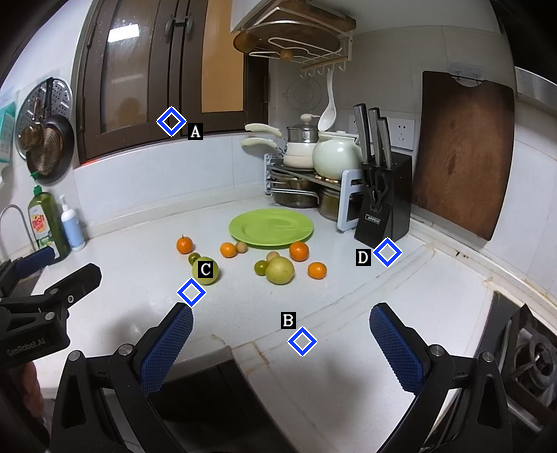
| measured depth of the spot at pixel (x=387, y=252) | 0.474m |
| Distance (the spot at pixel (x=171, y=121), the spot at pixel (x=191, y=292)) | 0.614m |
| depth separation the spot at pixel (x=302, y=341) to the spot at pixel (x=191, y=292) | 0.080m |
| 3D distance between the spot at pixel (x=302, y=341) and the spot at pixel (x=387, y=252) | 0.319m |
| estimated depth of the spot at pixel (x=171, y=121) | 0.601m |
